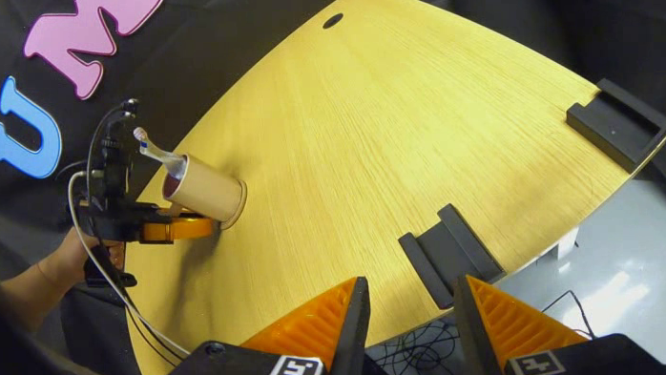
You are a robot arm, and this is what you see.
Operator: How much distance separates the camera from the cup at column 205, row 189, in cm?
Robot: About 40.7 cm.
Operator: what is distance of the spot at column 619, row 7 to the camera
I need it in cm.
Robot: About 22.0 cm.
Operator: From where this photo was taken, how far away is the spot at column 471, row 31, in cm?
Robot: About 28.0 cm.
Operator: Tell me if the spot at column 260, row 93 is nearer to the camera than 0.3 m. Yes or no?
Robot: No.
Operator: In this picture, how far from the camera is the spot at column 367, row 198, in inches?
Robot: About 11.1 in.
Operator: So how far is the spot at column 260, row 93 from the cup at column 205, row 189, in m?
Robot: About 0.296 m.
